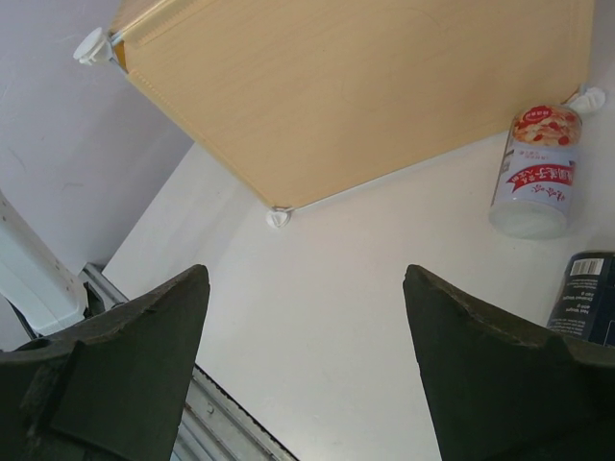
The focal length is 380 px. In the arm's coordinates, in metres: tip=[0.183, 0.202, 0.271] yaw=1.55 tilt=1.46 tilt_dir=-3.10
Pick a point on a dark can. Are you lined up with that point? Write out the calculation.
Dark can: pixel (583, 311)
Spot straight below the gripper: (443, 379)
Error right in the image ≈ 0.117 m
Error up in the image ≈ 0.025 m
Image right, in the arm's axes = (cos(yaw), sin(yaw)) = (cos(1.55), sin(1.55)) = (0.021, 1.000)
Image up, in the arm's axes = (-sin(yaw), cos(yaw)) = (-1.000, 0.021)
Move = error right · image right + error up · image up = 0.117 · (0.021, 1.000) + 0.025 · (-1.000, 0.021) = (-0.023, 0.118) m
New position = tip + move = (0.183, 0.202) + (-0.023, 0.118) = (0.160, 0.320) m
Length of the move = √((-0.023)² + 0.118²) = 0.120 m
Lined up (within 0.02 m)? 0.120 ≥ 0.02, so no
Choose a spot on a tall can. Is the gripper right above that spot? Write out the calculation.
Tall can: pixel (530, 204)
Spot straight below the gripper: (443, 379)
Error right in the image ≈ 0.112 m
Error up in the image ≈ 0.128 m
Image right, in the arm's axes = (cos(yaw), sin(yaw)) = (cos(1.55), sin(1.55)) = (0.021, 1.000)
Image up, in the arm's axes = (-sin(yaw), cos(yaw)) = (-1.000, 0.021)
Move = error right · image right + error up · image up = 0.112 · (0.021, 1.000) + 0.128 · (-1.000, 0.021) = (-0.126, 0.115) m
New position = tip + move = (0.183, 0.202) + (-0.126, 0.115) = (0.057, 0.317) m
Length of the move = √((-0.126)² + 0.115²) = 0.171 m
Lined up (within 0.02 m)? 0.171 ≥ 0.02, so no
